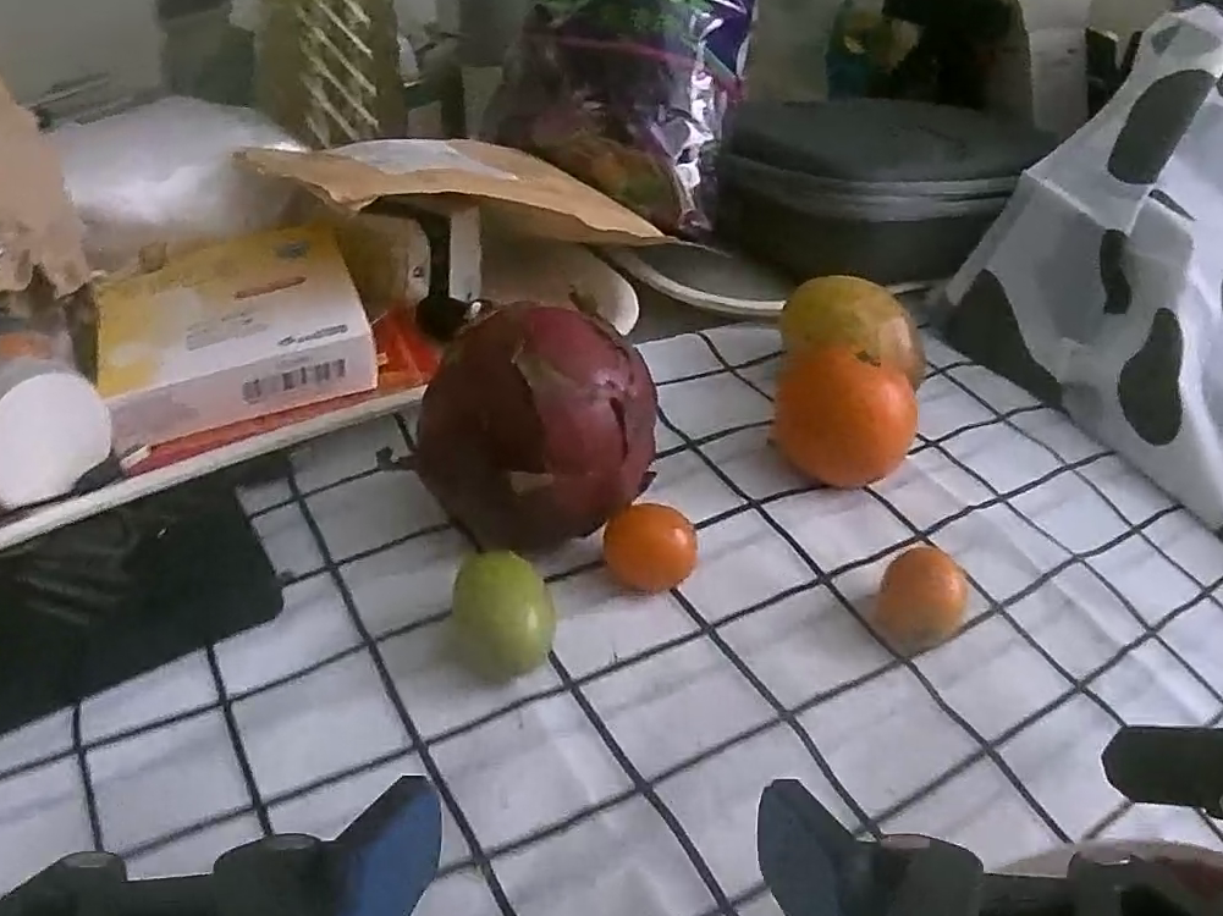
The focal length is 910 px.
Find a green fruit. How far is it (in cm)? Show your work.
Position in the image: (501, 606)
Opposite edges: (488, 554), (518, 675)
Span in the image = √((518 − 488)² + (675 − 554)²) = 125 px
Physical span ≈ 3.5 cm
Depth = focal length × physical span / span in the image = 910 × 3.5 / 125 = 25.5 cm
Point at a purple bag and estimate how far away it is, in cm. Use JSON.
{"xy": [623, 71], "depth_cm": 38.1}
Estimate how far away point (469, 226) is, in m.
0.383
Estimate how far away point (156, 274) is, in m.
0.347
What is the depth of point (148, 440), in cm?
30.7
